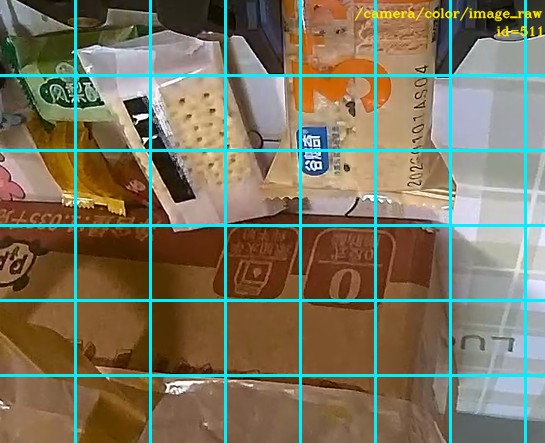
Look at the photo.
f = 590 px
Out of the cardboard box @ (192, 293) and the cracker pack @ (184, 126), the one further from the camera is the cardboard box.
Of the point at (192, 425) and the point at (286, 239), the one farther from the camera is the point at (286, 239).
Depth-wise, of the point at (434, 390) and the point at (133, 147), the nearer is the point at (133, 147).
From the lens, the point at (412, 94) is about 12.6 cm away.
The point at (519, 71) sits 18.9 cm from the camera.
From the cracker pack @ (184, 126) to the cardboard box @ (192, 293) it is 8.1 cm.
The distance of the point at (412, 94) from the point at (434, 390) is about 19.2 cm.
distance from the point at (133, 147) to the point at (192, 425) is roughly 11.2 cm
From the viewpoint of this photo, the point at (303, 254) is 26.6 cm away.
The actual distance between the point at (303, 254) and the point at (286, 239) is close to 1.3 cm.
